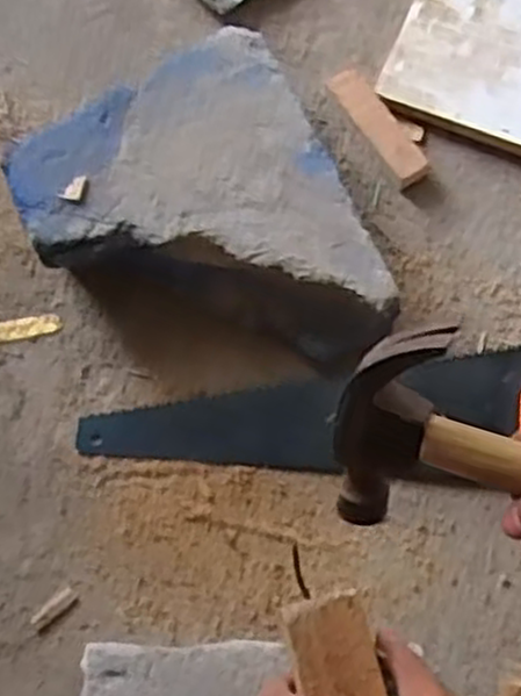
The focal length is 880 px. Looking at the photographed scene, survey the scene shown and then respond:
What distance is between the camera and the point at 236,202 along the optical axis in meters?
0.595

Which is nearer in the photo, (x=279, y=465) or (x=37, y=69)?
(x=279, y=465)

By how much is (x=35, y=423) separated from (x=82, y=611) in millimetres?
135

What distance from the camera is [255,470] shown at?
614mm

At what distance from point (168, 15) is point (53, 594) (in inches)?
17.63

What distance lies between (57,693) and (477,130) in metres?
0.496

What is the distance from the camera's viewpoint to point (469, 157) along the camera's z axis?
0.672 m

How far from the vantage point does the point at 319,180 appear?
59.5cm

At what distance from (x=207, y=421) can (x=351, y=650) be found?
0.214 m

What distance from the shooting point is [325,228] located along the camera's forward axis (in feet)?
1.925

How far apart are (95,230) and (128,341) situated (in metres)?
0.090

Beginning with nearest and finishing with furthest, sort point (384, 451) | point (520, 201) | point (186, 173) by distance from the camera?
point (384, 451)
point (186, 173)
point (520, 201)

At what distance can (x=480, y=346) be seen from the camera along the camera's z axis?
62.6 cm

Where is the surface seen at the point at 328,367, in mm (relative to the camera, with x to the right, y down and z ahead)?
(49, 14, 617)

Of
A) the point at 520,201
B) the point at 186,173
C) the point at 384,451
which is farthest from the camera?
the point at 520,201

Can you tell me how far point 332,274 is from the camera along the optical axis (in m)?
0.576

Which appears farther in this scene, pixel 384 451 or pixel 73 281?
pixel 73 281

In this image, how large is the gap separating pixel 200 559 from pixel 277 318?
173 mm

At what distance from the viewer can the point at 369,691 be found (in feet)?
1.502

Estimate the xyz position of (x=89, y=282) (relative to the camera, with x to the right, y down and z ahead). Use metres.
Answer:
(-0.121, -0.046, 0.656)

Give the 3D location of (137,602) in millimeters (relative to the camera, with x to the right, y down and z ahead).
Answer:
(-82, 171, 597)

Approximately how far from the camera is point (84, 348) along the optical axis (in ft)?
2.138

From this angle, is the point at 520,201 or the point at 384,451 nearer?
the point at 384,451
